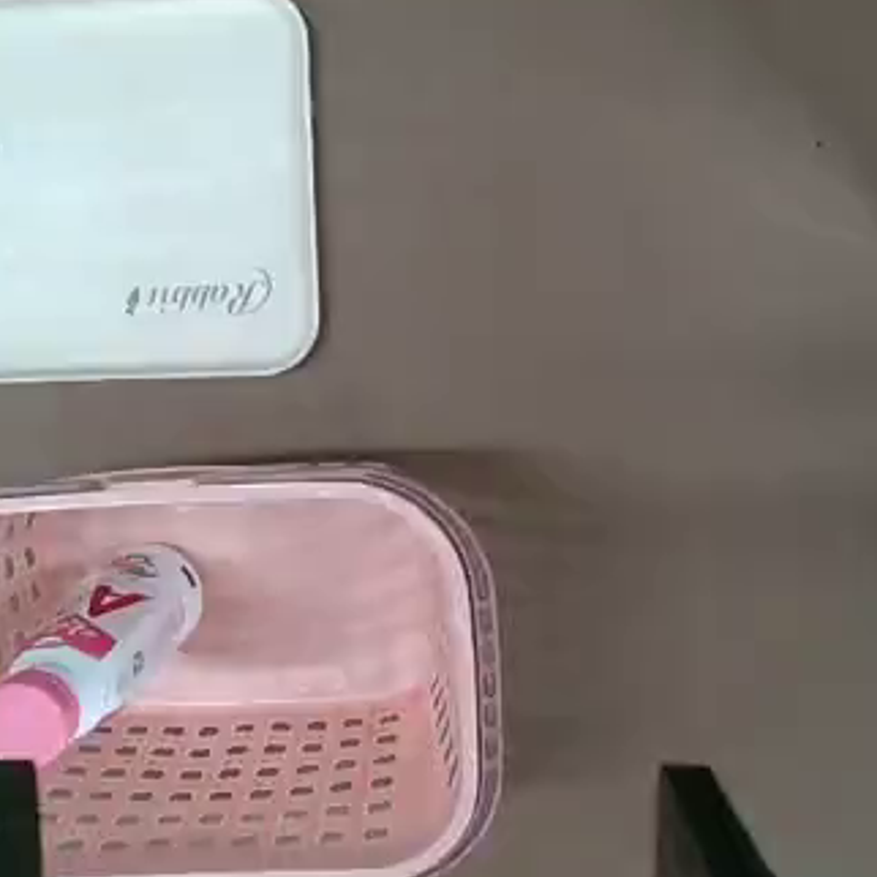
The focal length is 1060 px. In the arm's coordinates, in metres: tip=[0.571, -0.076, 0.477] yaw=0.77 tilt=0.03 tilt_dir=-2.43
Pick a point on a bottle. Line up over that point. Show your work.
Bottle: at (93, 652)
Going straight down, the gripper lands at: (432, 421)
Error right in the image ~ -0.155 m
Error up in the image ~ -0.092 m
Image right, in the arm's axes = (cos(yaw), sin(yaw)) = (cos(0.77), sin(0.77)) = (0.718, 0.696)
Image up, in the arm's axes = (-sin(yaw), cos(yaw)) = (-0.696, 0.718)
Move = error right * image right + error up * image up = -0.155 * (0.718, 0.696) + (-0.092) * (-0.696, 0.718) = (-0.047, -0.174) m
Target = tip + move = (0.571, -0.076) + (-0.047, -0.174) = (0.524, -0.250) m
Distance to move = sqrt((-0.047)**2 + (-0.174)**2) = 0.180 m
Lined up already (within 0.02 m)? 0.180 >= 0.02, so no
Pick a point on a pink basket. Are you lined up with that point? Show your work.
Pink basket: at (467, 671)
Going straight down, the gripper lands at: (432, 421)
Error right in the image ~ 0.020 m
Error up in the image ~ -0.093 m
Image right, in the arm's axes = (cos(yaw), sin(yaw)) = (cos(0.77), sin(0.77)) = (0.718, 0.696)
Image up, in the arm's axes = (-sin(yaw), cos(yaw)) = (-0.696, 0.718)
Move = error right * image right + error up * image up = 0.020 * (0.718, 0.696) + (-0.093) * (-0.696, 0.718) = (0.079, -0.053) m
Target = tip + move = (0.571, -0.076) + (0.079, -0.053) = (0.650, -0.129) m
Distance to move = sqrt(0.079**2 + (-0.053)**2) = 0.095 m
Lined up (within 0.02 m)? 0.095 >= 0.02, so no
